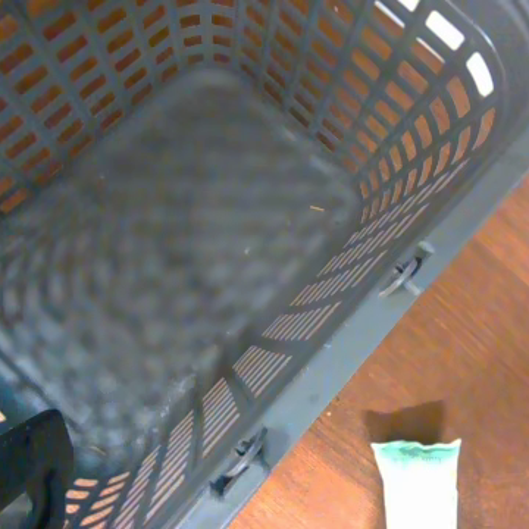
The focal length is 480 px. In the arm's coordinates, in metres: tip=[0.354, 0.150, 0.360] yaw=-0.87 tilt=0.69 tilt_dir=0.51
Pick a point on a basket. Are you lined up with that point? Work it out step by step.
Basket: at (62, 276)
Spot straight below the gripper: (269, 404)
Gap right in the image ≈ -0.168 m
Gap up in the image ≈ 0.095 m
Image right, in the arm's axes = (cos(yaw), sin(yaw)) = (cos(-0.87), sin(-0.87)) = (0.645, -0.764)
Image up, in the arm's axes = (-sin(yaw), cos(yaw)) = (0.764, 0.645)
Move = gap right · image right + gap up · image up = -0.168 · (0.645, -0.764) + 0.095 · (0.764, 0.645) = (-0.036, 0.190) m
Goal = tip + move = (0.354, 0.150) + (-0.036, 0.190) = (0.318, 0.340) m
Length of the move = √((-0.036)² + 0.190²) = 0.193 m
Lined up (within 0.02 m)? 0.193 ≥ 0.02, so no
